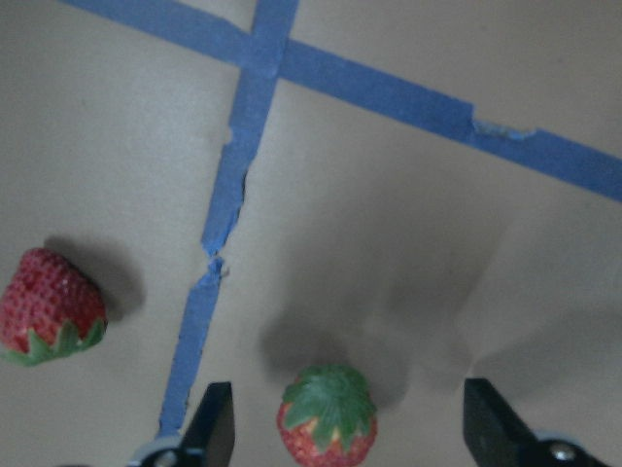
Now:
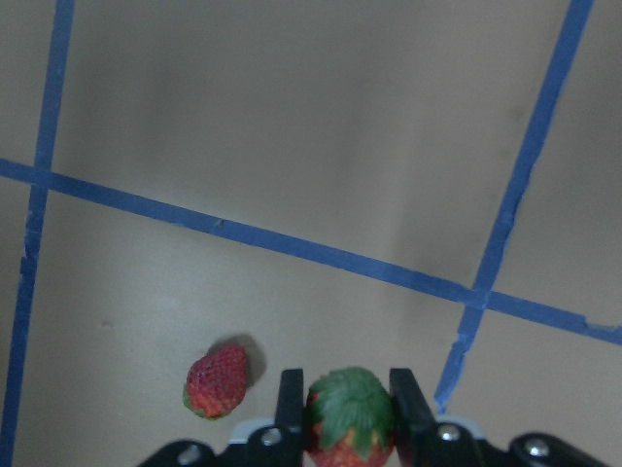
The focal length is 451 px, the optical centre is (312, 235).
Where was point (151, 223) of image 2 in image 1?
out of view
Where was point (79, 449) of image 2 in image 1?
out of view
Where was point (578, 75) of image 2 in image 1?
out of view
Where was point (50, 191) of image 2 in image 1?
out of view
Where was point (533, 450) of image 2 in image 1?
on the gripper
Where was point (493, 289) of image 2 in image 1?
[289, 35]
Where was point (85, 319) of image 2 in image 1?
out of view
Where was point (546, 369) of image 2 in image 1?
[392, 207]
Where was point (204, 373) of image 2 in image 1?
out of view
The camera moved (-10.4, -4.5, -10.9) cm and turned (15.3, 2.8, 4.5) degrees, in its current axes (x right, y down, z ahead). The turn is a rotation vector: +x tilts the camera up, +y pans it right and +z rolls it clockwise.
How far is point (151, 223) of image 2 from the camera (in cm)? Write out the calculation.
Same point in image 1: out of view, so can't triangulate
Depth ≈ 23.9 cm
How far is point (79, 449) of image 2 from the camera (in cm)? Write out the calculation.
Same point in image 1: out of view, so can't triangulate
Depth ≈ 26.9 cm
